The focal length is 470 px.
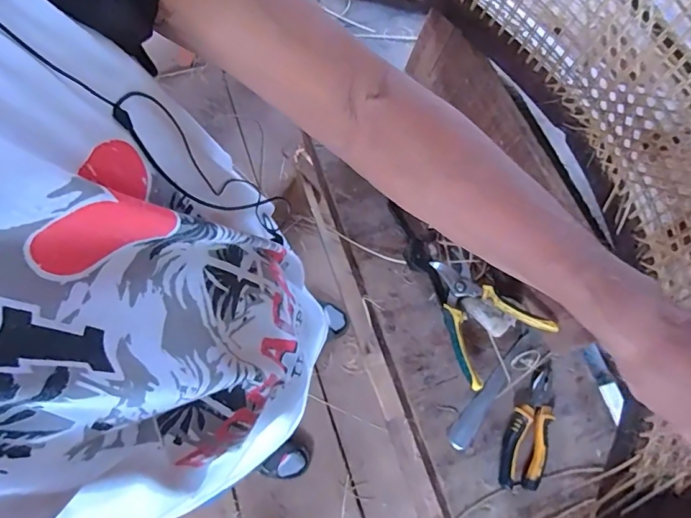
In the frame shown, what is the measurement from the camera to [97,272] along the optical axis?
242 millimetres

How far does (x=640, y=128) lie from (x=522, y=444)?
0.412 metres

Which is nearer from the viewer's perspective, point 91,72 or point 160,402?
point 91,72

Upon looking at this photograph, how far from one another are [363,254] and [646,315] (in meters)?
0.451

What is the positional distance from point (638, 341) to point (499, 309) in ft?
1.240

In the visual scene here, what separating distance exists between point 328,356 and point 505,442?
0.767m

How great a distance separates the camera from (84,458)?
26.6 centimetres

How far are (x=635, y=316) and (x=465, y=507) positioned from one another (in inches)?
16.49

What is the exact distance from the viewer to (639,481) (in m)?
0.390

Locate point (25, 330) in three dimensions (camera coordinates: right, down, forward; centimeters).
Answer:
(-13.6, 3.0, 19.9)

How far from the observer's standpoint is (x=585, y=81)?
562 mm

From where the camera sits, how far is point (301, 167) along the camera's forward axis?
1.286 m

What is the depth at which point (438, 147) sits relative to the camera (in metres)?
0.321

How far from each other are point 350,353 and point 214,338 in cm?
104.0

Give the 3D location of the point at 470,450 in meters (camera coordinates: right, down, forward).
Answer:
(0.164, 0.253, 0.617)

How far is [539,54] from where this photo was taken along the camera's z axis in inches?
23.46

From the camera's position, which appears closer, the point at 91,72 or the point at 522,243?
the point at 91,72

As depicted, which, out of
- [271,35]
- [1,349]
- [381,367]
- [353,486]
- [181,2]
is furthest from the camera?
[353,486]

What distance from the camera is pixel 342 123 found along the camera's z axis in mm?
325

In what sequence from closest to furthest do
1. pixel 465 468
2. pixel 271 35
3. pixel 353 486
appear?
pixel 271 35, pixel 465 468, pixel 353 486

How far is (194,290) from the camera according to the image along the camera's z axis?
12.46 inches

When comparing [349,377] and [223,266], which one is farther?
[349,377]

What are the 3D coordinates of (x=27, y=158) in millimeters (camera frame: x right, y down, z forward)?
(-122, -39, 179)
